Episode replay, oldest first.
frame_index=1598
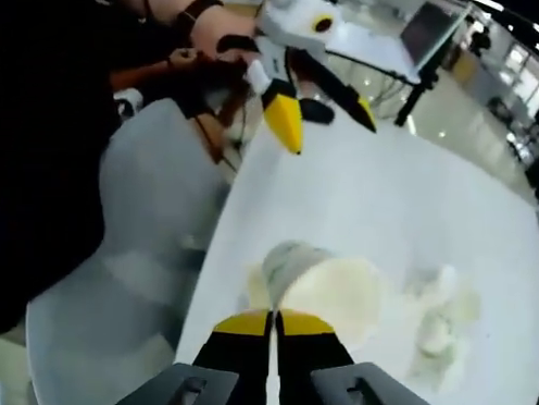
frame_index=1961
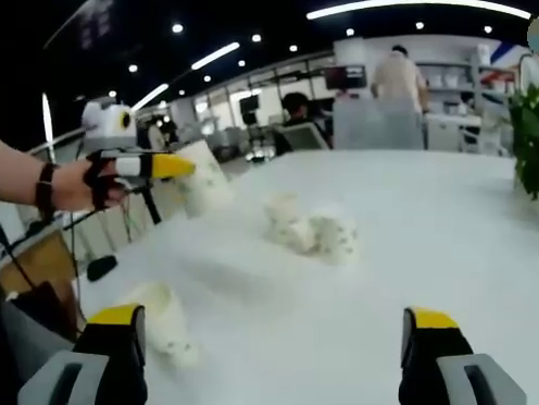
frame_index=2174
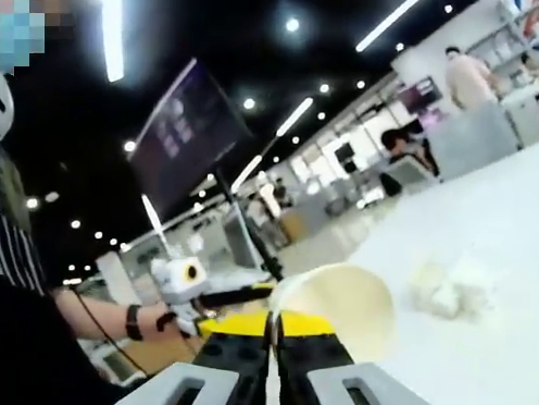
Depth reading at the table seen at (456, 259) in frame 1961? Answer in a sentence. Relative to the camera, the table seen at (456, 259) in frame 1961 sits at a depth of 27.3 cm.
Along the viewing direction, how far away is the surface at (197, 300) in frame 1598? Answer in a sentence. The estimated depth of the surface at (197, 300) in frame 1598 from the camera is 27.8 cm.
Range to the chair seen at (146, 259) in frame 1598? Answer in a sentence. The picture puts the chair seen at (146, 259) in frame 1598 at a depth of 26.7 cm.
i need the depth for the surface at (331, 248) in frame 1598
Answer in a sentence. The distance from the camera to the surface at (331, 248) in frame 1598 comes out to 33.6 cm.
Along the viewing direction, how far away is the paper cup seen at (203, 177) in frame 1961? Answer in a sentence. From the lens, the paper cup seen at (203, 177) in frame 1961 is about 26.2 cm away.
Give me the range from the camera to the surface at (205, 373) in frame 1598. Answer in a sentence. From where the picture was taken, the surface at (205, 373) in frame 1598 is about 5.4 cm away.
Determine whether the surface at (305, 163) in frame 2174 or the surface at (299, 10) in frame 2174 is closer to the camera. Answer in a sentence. The surface at (305, 163) in frame 2174 and the surface at (299, 10) in frame 2174 differ in depth, and the closer of them is the surface at (299, 10) in frame 2174.
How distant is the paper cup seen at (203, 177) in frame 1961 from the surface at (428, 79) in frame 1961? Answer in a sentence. The Euclidean distance from the surface at (428, 79) in frame 1961 to the paper cup seen at (203, 177) in frame 1961 measures 517.5 cm.
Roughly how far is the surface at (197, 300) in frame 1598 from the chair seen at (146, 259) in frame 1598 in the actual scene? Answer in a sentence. The real-world distance between the surface at (197, 300) in frame 1598 and the chair seen at (146, 259) in frame 1598 is approximately 8.8 cm.
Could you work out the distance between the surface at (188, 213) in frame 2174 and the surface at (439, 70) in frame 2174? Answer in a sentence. The 3D distance between the surface at (188, 213) in frame 2174 and the surface at (439, 70) in frame 2174 comes to 709.4 cm.
